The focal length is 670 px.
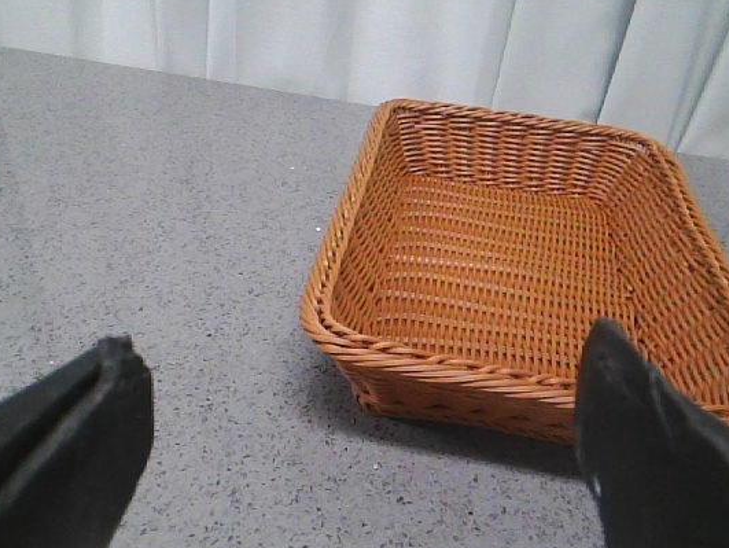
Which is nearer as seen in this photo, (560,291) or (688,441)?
(688,441)

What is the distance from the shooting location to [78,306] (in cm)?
41.5

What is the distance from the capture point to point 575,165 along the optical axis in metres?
0.57

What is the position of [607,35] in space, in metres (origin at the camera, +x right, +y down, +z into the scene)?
(0.245, -0.241, 0.666)

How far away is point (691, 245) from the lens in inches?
17.10

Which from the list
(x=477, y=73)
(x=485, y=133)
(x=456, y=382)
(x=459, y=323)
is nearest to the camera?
(x=456, y=382)

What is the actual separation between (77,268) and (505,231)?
1.008ft

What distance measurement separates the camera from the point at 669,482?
81 mm

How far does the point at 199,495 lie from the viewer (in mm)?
317

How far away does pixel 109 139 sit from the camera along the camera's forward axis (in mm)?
601

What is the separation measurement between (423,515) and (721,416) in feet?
0.46

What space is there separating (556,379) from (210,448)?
170 mm

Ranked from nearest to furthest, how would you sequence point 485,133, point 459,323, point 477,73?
point 459,323, point 485,133, point 477,73

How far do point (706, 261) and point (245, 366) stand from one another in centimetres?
28.5

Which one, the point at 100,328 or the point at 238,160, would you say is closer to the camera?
the point at 100,328

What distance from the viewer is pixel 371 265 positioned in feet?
1.41

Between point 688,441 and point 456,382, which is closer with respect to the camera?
point 688,441

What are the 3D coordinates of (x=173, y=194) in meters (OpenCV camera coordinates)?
(-0.151, -0.063, 0.537)

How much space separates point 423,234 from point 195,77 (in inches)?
15.27

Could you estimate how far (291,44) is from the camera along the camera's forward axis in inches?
28.21

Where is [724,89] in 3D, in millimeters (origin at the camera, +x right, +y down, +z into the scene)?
(372, -190, 685)

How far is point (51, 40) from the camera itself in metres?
0.74

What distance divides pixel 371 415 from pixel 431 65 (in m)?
0.47
